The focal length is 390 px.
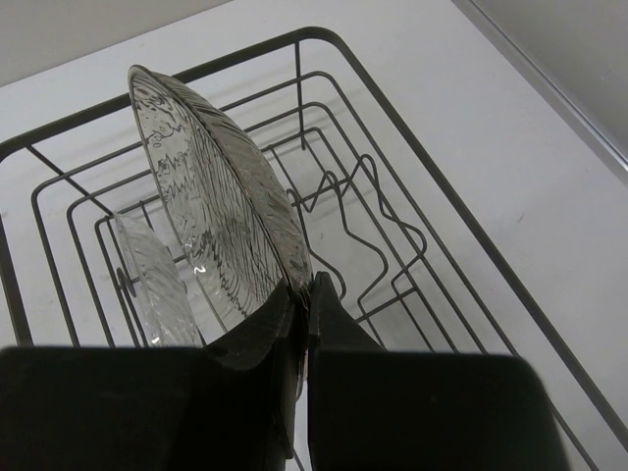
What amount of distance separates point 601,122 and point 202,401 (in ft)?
1.68

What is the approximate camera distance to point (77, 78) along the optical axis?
1.293 ft

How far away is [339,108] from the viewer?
1.268ft

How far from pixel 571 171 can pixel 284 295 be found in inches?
14.40

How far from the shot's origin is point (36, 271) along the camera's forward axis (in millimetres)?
321

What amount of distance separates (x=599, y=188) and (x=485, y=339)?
19.1 centimetres

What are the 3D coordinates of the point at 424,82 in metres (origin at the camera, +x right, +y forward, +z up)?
(0.107, 0.403, 0.157)

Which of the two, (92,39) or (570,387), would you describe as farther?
(92,39)

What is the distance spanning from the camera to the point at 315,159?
1.192 ft

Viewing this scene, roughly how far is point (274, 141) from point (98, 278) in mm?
195

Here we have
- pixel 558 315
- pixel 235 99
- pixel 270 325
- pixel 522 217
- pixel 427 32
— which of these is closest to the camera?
pixel 270 325

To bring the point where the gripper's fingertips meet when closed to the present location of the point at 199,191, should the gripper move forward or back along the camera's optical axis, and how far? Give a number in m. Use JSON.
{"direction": "forward", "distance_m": 0.024}

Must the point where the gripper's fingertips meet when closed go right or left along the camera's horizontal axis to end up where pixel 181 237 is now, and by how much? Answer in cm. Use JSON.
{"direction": "left", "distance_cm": 7.1}

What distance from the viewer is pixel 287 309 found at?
0.340 feet

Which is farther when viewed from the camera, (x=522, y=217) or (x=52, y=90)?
(x=52, y=90)

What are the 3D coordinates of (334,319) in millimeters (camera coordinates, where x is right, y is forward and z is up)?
(3, 95, -21)

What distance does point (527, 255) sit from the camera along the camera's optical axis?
33.5cm

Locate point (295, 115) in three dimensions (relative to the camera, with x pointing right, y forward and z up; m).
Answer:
(-0.027, 0.381, 0.116)

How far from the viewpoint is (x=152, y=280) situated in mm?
191

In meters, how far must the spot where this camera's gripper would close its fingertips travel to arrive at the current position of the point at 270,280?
0.02

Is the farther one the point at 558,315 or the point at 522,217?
the point at 522,217

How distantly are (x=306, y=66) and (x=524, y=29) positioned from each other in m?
0.28

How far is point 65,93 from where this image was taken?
38.6cm

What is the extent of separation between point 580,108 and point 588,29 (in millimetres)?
80

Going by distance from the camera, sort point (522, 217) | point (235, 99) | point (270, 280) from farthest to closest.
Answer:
1. point (235, 99)
2. point (522, 217)
3. point (270, 280)

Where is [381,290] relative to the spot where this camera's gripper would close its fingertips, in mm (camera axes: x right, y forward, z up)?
(54, 170, -29)

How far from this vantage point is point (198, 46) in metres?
0.41
